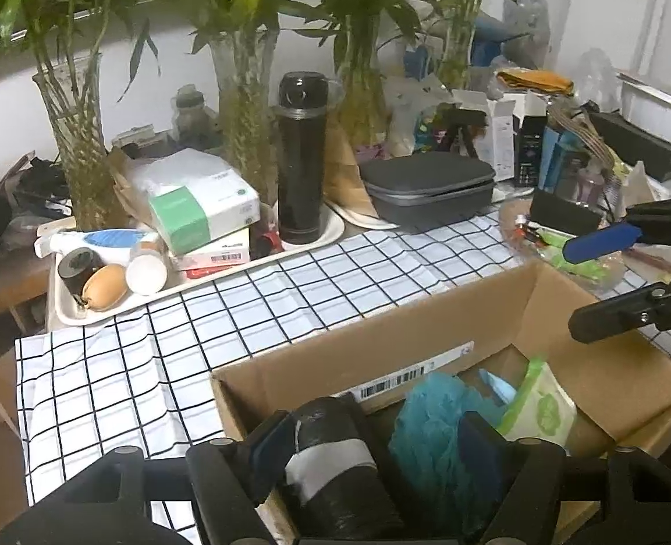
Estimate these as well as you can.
Please determine whether the cardboard box at (616, 378) is closer to the camera than the grey case at (428, 190).
[a] Yes [b] No
Answer:
a
Could you check if the green wipes pack at (541, 408) is closer to the camera than 20 inches?
[a] Yes [b] No
Answer:
a
Assess if the spot at (380, 331) is at a larger distance from the camera than the black flask at (300, 160).
[a] No [b] Yes
Answer:
a
How much further from the lens than the spot at (525, 339) is the spot at (346, 264)?
[a] 25.7 inches [b] 15.9 inches [c] 9.8 inches
Answer:
c
From where the camera stands, is the spot at (398, 269) or the spot at (50, 396) closer?
[a] the spot at (398, 269) [b] the spot at (50, 396)
Answer:
b
